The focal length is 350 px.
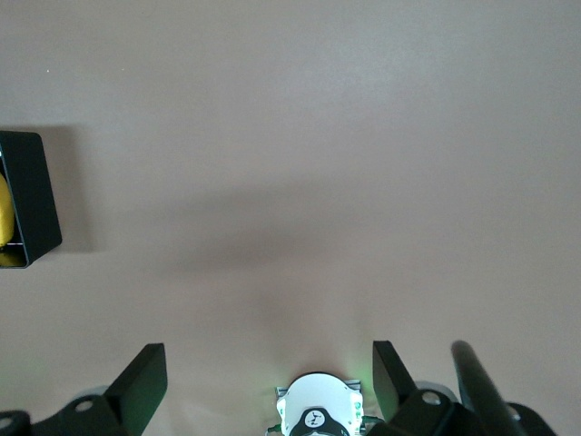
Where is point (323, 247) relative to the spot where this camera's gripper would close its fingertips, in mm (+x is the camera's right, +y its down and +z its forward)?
(70, -6, 509)

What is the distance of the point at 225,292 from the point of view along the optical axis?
2.339 feet

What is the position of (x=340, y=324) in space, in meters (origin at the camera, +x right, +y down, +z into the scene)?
(0.098, 0.215, 0.717)

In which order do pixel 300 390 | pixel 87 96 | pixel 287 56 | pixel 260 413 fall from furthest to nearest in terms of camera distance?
pixel 260 413 → pixel 300 390 → pixel 87 96 → pixel 287 56

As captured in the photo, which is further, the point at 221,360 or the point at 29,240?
the point at 221,360

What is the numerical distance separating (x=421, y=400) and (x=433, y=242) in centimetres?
59.5

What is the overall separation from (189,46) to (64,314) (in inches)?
24.19

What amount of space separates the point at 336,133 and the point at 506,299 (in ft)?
1.515

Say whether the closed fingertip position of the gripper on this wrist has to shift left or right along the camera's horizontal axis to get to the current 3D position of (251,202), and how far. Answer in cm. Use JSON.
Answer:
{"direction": "left", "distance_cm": 6.5}

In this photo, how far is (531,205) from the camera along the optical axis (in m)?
0.625

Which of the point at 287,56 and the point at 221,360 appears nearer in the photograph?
the point at 287,56

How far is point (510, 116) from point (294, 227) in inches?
16.38

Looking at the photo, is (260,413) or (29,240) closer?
(29,240)

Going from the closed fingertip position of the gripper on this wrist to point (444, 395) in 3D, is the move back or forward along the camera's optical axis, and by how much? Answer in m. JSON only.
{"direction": "back", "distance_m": 0.057}

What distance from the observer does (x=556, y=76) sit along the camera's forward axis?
1.848 feet

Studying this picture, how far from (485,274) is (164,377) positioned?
2.191 ft

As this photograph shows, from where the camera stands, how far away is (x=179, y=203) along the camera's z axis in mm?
666

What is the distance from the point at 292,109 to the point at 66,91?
1.326 feet

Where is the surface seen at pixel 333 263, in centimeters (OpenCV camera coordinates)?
(7.9, 8.6, 68.1)

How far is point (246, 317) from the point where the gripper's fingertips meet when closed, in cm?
58.7

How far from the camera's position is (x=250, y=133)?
24.44 inches

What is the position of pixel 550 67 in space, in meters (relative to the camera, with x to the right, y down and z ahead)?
(0.415, -0.244, 0.560)

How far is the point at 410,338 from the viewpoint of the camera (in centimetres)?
71.6

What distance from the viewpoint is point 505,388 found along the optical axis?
73.5 cm

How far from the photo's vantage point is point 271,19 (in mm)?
567

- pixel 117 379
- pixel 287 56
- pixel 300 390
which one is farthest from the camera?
pixel 300 390

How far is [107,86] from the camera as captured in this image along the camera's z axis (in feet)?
2.010
